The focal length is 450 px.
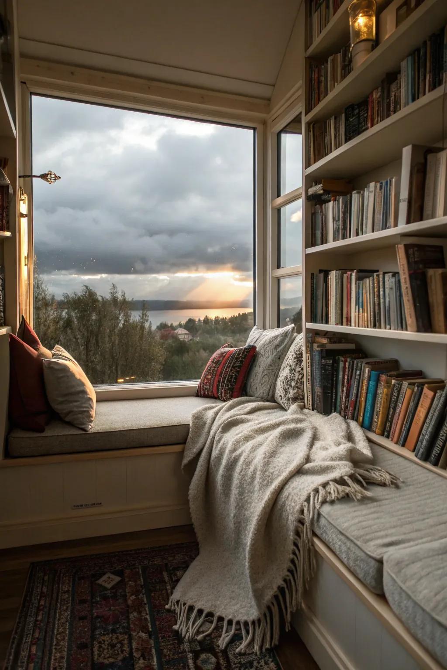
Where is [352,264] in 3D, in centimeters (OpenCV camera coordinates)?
(67, -36, 231)

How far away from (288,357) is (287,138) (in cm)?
149

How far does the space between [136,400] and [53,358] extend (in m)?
0.66

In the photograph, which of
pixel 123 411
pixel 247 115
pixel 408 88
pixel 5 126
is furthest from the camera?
pixel 247 115

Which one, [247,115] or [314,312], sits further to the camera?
[247,115]

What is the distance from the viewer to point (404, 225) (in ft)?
5.09

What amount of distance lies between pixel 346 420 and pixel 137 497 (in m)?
1.09

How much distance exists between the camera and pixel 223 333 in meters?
3.10

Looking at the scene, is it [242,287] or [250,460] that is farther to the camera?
[242,287]

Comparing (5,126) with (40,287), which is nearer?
(5,126)

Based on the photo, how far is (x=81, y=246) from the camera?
9.20 ft

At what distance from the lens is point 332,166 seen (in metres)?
2.08

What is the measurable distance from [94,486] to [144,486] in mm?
242

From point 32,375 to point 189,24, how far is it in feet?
7.02

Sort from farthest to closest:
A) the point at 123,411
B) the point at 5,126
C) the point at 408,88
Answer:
the point at 123,411 > the point at 5,126 > the point at 408,88

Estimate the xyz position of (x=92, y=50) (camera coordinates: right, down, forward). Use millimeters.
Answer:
(-753, -1635, 2580)

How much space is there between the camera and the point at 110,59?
8.66ft

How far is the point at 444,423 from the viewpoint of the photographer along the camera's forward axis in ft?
4.79

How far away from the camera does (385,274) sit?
1.72 metres

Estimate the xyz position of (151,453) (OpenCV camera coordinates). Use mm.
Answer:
(-354, 585, 2217)

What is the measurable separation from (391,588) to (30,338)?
1.94 meters

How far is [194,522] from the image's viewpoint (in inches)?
78.2

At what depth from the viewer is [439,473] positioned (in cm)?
146
